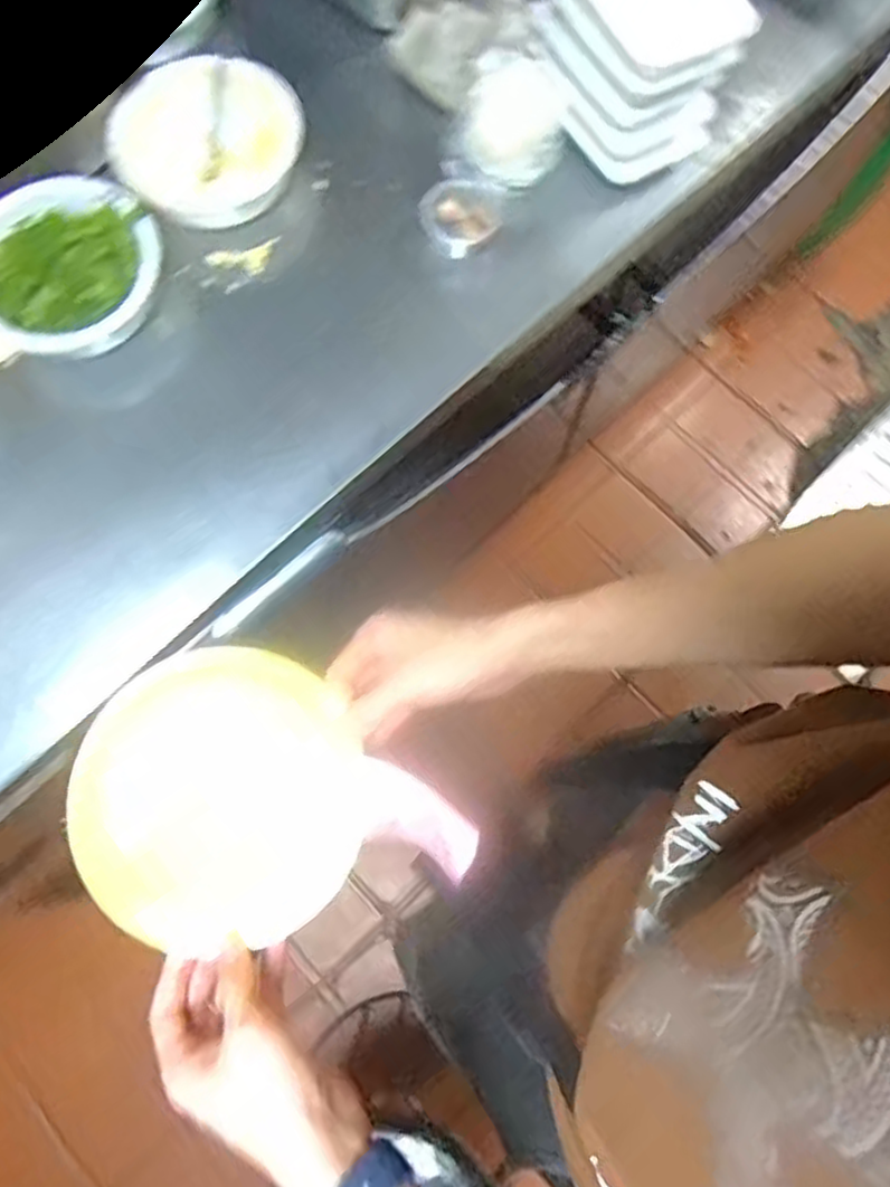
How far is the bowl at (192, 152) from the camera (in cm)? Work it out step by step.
Endpoints: (104, 138), (305, 138)
Real span: about 19.7 cm
Span in the image = 305 - 104 = 201 px
Focal length: about 790 px
Distance = focal length * real span / span in the image = 790 * 19.7 / 201 = 77.4 cm
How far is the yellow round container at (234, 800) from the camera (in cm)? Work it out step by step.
Endpoints: (210, 646), (210, 952)
Real span: about 18.3 cm
Span in the image = 952 - 646 = 306 px
Distance = focal length * real span / span in the image = 790 * 18.3 / 306 = 47.2 cm
